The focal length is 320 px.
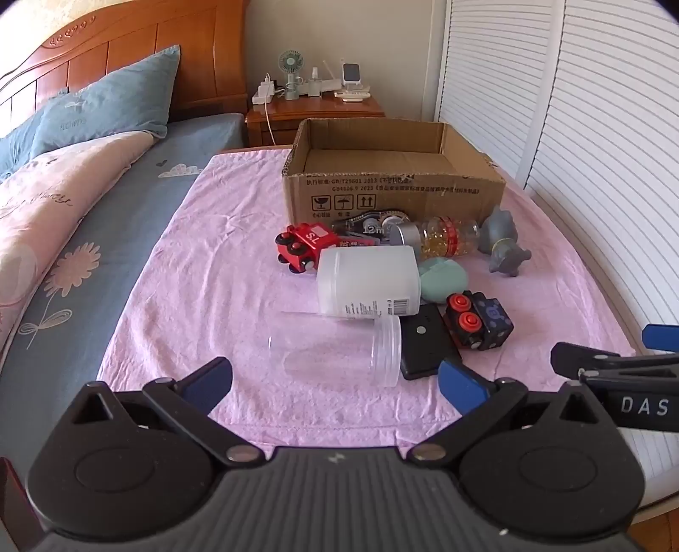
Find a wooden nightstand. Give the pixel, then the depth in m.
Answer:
[314,111], 0.944 m

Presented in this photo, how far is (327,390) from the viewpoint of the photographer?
0.229m

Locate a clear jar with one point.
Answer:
(340, 353)

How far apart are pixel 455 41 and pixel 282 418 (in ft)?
4.565

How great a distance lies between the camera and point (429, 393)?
0.225 meters

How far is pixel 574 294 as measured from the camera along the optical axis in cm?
29.2

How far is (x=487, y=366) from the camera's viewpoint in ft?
0.782

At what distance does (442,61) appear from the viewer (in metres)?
1.078

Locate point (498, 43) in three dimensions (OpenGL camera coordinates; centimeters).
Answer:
(50.5, 75.0, -66.6)

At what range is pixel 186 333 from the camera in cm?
26.6

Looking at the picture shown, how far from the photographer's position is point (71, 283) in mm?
416

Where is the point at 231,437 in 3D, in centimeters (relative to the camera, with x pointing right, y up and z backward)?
(-2.5, -3.6, -6.6)

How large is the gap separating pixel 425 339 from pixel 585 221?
53.3 cm

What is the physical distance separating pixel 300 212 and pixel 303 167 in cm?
15.3

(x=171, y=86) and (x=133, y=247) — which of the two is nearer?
(x=133, y=247)

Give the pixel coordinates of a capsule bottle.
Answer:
[441, 236]

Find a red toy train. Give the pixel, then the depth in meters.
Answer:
[304,246], 0.293 meters

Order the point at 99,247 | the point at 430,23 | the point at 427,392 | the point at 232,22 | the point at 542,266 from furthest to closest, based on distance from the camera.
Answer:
the point at 430,23
the point at 232,22
the point at 99,247
the point at 542,266
the point at 427,392

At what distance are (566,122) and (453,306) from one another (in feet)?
1.958

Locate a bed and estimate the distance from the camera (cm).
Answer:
[106,204], 59.5 cm

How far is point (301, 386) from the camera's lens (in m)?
0.232

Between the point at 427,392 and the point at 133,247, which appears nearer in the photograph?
the point at 427,392

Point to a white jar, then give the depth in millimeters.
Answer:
(367, 280), 246 millimeters
